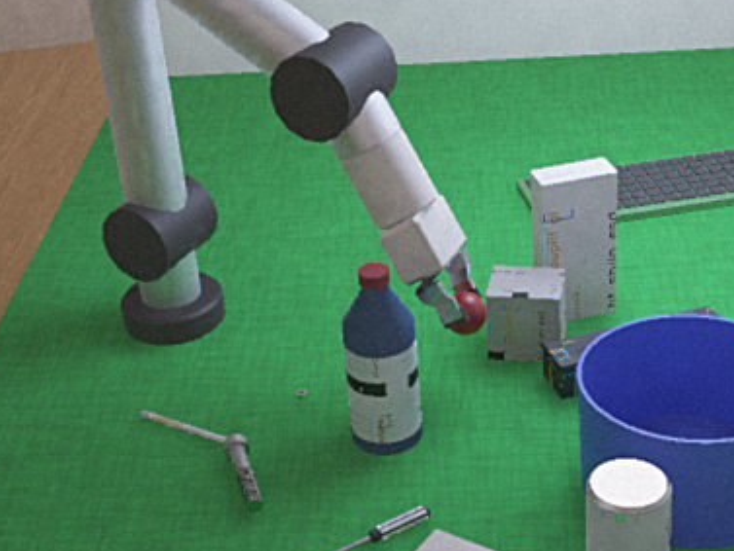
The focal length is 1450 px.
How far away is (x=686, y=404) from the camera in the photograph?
1.413 metres

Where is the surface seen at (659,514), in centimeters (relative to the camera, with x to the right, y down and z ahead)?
(22.5, 18.5, 113.1)

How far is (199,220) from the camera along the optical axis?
1.582m

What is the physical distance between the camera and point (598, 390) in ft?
4.483

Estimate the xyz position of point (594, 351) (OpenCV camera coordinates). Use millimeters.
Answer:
(210, 70, 1341)

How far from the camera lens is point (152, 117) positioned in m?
1.499

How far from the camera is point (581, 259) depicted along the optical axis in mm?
1555

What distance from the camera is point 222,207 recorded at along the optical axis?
189.3 cm

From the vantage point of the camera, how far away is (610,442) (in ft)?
4.098

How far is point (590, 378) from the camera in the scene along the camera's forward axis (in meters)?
1.347

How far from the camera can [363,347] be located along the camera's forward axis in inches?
53.03

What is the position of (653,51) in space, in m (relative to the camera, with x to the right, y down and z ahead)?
(0.445, -0.348, 2.251)
